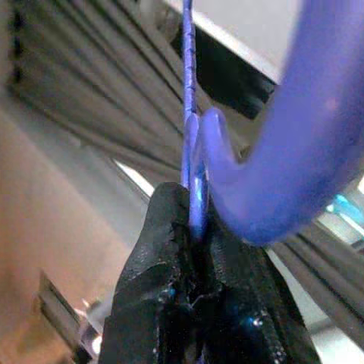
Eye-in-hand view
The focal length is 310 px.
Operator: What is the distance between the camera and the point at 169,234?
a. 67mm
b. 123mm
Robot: a. 67mm
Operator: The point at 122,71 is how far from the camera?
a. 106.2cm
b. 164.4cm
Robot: a. 106.2cm
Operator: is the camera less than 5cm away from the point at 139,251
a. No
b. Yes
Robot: a. No
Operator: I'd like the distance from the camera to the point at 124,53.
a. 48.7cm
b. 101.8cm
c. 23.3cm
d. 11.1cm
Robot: b. 101.8cm
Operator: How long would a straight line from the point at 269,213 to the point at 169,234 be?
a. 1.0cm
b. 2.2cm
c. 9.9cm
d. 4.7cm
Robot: b. 2.2cm
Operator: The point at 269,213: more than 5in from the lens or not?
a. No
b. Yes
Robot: a. No
